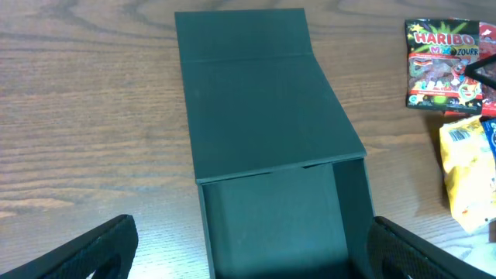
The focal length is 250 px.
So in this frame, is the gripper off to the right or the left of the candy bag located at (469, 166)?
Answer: left
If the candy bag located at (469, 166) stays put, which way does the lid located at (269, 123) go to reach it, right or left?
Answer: right
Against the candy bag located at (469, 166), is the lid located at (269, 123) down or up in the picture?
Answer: up
